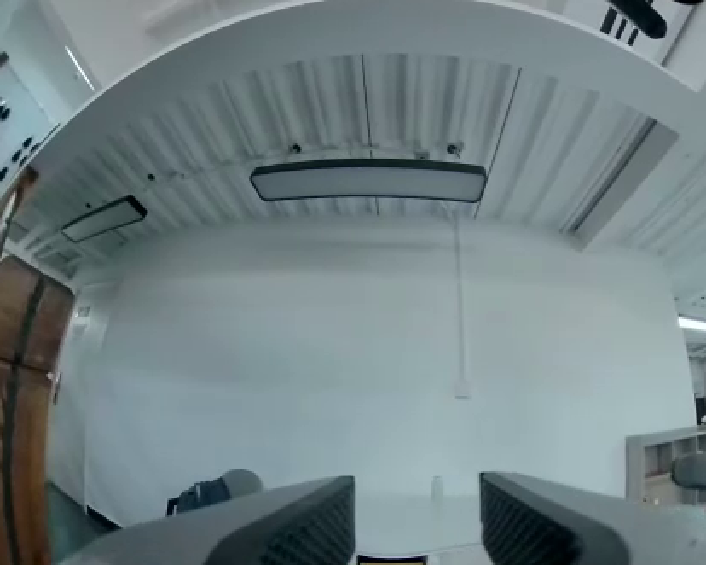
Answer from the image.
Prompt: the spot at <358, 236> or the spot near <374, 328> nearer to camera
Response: spot near <374, 328>

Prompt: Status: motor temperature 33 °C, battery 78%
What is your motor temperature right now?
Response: 33 °C

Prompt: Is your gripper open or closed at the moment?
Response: My gripper is open.

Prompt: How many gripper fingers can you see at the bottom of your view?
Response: Two

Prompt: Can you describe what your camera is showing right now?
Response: I see a wide fisheye view of a mostly white room with a corrugated ceiling, hanging light panels, a large blank wall, something brown and wooden-looking on the left, and my gripper's fingers at the bottom.

